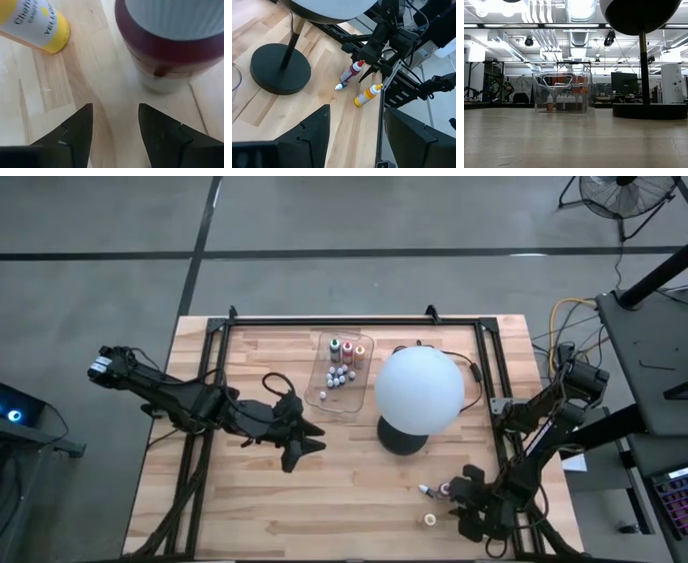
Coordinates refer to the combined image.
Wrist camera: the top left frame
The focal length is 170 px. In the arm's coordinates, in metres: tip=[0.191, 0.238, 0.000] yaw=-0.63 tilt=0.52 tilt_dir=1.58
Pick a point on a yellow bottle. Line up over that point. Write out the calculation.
Yellow bottle: pixel (19, 19)
Spot straight below the gripper: (122, 110)
Gap right in the image ≈ -0.043 m
Gap up in the image ≈ 0.050 m
Image right, in the arm's axes = (cos(yaw), sin(yaw)) = (cos(-0.63), sin(-0.63)) = (0.808, -0.589)
Image up, in the arm's axes = (-sin(yaw), cos(yaw)) = (0.589, 0.808)
Move = gap right · image right + gap up · image up = -0.043 · (0.808, -0.589) + 0.050 · (0.589, 0.808) = (-0.005, 0.066) m
Target = tip + move = (0.191, 0.238) + (-0.005, 0.066) = (0.186, 0.304) m
Length of the move = √((-0.005)² + 0.066²) = 0.066 m
Lined up before the move (within 0.02 m)? 0.066 ≥ 0.02, so no
